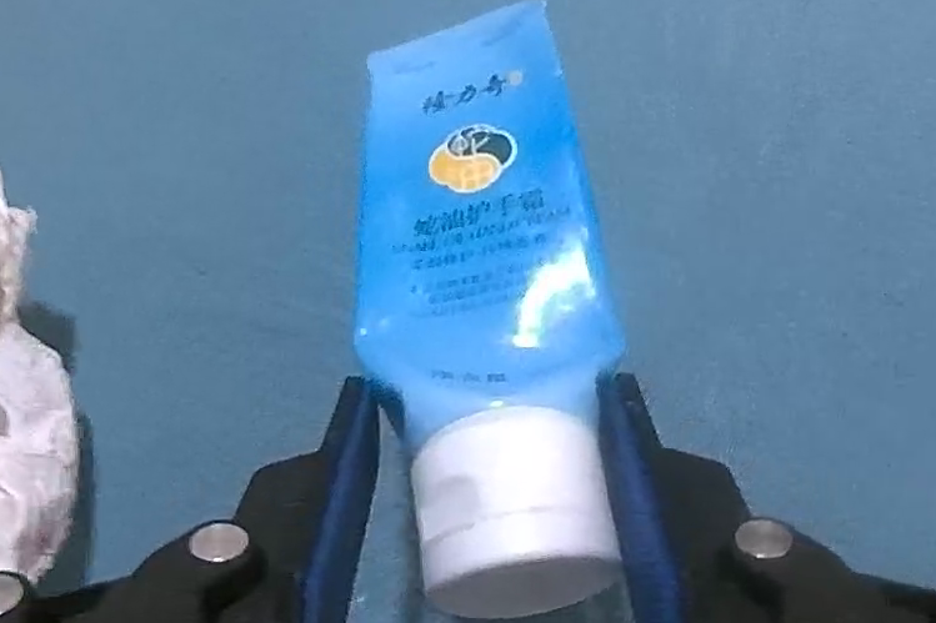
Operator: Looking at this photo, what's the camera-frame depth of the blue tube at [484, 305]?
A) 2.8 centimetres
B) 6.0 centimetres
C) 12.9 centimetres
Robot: C)
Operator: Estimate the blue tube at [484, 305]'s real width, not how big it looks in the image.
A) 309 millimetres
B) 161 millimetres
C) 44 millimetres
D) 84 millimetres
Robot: C)
